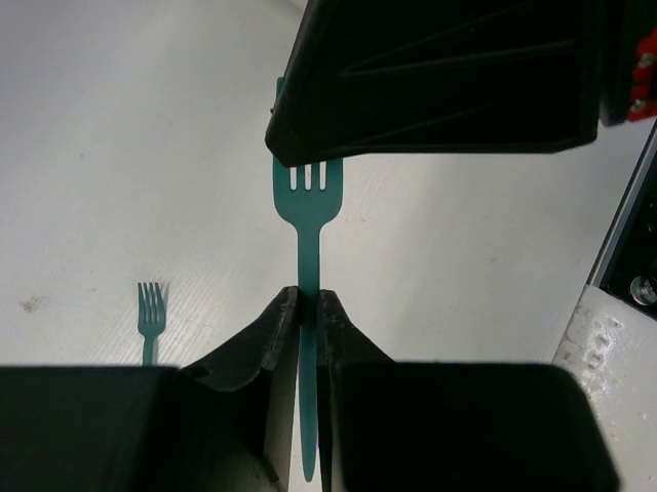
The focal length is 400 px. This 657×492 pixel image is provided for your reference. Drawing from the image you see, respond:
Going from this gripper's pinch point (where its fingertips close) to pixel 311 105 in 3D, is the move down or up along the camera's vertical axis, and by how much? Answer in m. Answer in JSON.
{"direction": "up", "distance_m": 0.053}

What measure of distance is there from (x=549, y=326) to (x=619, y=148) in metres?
0.205

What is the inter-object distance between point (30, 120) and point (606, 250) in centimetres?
56.8

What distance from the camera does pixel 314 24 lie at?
0.264 feet

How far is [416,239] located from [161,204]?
240mm

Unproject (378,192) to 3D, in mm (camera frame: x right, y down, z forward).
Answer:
(52, -58, 386)

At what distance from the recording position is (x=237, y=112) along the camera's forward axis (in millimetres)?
388

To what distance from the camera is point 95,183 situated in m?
0.367

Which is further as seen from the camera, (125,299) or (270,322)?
(125,299)

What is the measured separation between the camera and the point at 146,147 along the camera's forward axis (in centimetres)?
37.6

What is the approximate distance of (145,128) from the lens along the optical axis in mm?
378

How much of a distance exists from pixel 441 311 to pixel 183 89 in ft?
1.070

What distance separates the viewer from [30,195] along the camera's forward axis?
1.183ft

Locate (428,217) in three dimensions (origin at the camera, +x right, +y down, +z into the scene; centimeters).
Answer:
(10.0, -3.3, 38.6)

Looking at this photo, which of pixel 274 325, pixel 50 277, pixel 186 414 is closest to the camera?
pixel 186 414

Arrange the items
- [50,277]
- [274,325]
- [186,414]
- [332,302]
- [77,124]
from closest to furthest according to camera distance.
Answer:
[186,414] → [274,325] → [332,302] → [50,277] → [77,124]

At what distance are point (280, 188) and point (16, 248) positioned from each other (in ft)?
1.124

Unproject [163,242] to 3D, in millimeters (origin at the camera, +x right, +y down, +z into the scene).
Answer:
(-146, -9, 364)

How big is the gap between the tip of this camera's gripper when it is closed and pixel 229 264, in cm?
23.0

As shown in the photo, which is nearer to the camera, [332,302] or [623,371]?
[332,302]

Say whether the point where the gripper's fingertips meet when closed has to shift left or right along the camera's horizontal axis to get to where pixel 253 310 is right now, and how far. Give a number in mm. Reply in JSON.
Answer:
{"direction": "left", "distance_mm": 59}

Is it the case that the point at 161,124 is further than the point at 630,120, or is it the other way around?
the point at 161,124

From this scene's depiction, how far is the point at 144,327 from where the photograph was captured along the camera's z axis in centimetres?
34.9

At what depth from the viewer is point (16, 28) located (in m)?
0.383

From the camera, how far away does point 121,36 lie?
391 millimetres

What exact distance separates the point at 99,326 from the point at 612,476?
1.277 feet

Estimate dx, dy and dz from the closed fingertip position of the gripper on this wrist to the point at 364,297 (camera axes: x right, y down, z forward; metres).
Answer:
(0.043, 0.025, 0.221)
